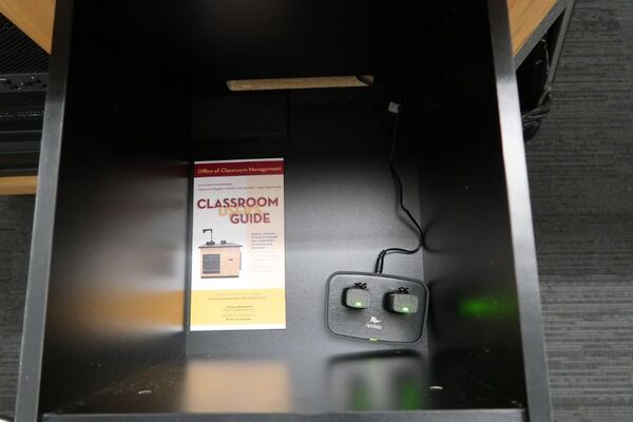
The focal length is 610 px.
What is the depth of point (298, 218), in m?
0.791
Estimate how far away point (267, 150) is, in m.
0.808
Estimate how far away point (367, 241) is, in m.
0.778
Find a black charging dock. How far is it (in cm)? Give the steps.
Pixel: (380, 310)
Edge pixels: (326, 302), (426, 312)
Size in pixels = sqrt((426 - 326)^2 + (312 - 302)^2) = 100 px
Physical size ≈ 12.2 cm
Depth = focal length * physical size / size in pixels = 610 * 12.2 / 100 = 74.4 cm
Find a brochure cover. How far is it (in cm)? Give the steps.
Pixel: (238, 247)
Edge pixels: (236, 329), (241, 160)
Size in pixels = sqrt((241 - 236)^2 + (329 - 160)^2) = 169 px
Physical size ≈ 21.4 cm
Depth = focal length * physical size / size in pixels = 610 * 21.4 / 169 = 77.2 cm
